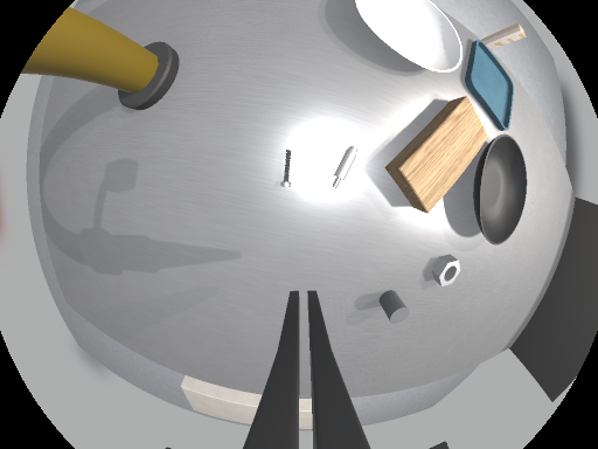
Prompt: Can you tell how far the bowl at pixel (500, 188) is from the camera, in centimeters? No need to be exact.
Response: The camera is 19 centimeters from the bowl at pixel (500, 188).

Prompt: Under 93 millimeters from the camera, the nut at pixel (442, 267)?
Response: no

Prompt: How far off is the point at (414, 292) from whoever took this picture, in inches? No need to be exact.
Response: 10 inches or so.

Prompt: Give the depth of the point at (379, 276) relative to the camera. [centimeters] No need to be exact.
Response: Somewhere near 23 centimeters.

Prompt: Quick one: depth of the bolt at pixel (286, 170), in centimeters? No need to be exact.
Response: Roughly 18 centimeters from the viewpoint.

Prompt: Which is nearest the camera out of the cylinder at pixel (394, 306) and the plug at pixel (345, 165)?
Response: the plug

